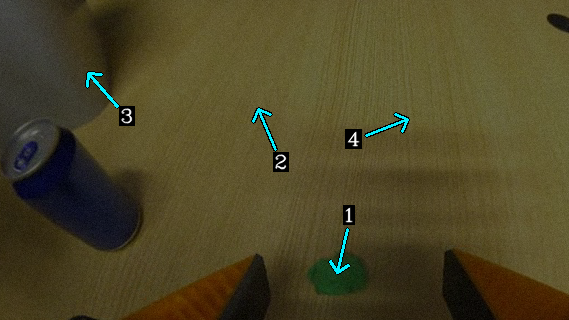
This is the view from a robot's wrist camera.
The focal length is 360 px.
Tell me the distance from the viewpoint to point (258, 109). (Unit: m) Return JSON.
{"answer_m": 0.32}
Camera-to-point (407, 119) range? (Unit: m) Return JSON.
{"answer_m": 0.29}
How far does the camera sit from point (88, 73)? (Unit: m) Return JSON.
{"answer_m": 0.32}
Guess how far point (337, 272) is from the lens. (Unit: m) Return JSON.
{"answer_m": 0.21}
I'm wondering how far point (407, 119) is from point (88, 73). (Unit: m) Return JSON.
{"answer_m": 0.32}
